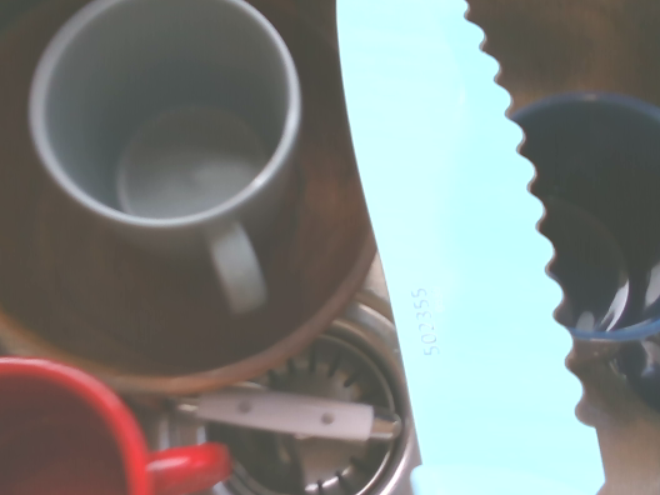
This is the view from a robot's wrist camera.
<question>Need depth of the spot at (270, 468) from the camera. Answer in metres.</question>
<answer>0.338 metres</answer>
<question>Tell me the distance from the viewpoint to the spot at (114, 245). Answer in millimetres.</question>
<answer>331 millimetres</answer>
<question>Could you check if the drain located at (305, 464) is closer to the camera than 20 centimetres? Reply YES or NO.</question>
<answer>NO</answer>
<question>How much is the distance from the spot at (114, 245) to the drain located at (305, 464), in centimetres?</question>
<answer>12.9 centimetres</answer>
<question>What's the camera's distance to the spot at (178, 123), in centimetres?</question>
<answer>33.3 centimetres</answer>
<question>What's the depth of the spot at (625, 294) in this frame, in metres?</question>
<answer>0.329 metres</answer>
